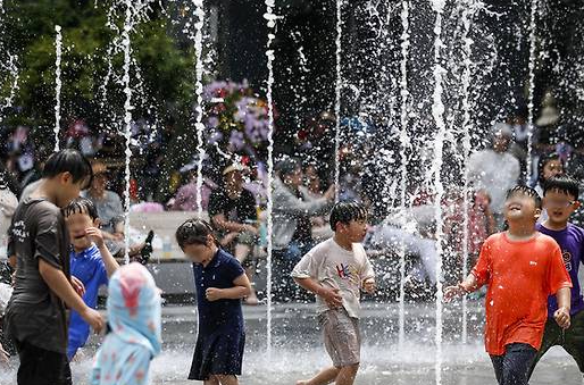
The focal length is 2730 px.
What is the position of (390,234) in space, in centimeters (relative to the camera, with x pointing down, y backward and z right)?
(43, -2779, 100)

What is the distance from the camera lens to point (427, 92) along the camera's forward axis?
31.6m

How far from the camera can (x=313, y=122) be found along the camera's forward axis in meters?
33.6

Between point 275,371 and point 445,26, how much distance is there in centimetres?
1398

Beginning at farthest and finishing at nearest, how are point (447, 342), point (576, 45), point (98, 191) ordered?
point (576, 45), point (98, 191), point (447, 342)

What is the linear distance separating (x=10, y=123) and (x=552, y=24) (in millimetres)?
9641

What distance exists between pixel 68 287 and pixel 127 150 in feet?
63.6

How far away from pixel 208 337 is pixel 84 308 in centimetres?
382

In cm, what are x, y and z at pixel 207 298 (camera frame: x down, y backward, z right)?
(54, -1390, -43)

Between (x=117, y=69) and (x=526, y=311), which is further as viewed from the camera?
(x=117, y=69)

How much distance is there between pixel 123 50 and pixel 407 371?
16863mm

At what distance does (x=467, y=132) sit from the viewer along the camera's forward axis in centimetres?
3156

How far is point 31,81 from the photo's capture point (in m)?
33.6

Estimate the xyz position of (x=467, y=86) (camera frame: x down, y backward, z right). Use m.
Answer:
(-1.25, -32.42, 2.08)

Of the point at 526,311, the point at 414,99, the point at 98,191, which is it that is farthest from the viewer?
the point at 414,99

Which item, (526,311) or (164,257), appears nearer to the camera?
(526,311)

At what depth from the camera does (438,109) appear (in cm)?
2855

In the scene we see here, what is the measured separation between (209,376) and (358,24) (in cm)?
2310

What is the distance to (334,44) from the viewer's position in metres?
38.2

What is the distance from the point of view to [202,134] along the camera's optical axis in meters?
32.5

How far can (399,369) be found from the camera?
18463 mm

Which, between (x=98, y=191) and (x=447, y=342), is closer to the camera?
(x=447, y=342)

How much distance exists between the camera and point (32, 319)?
10.5 meters
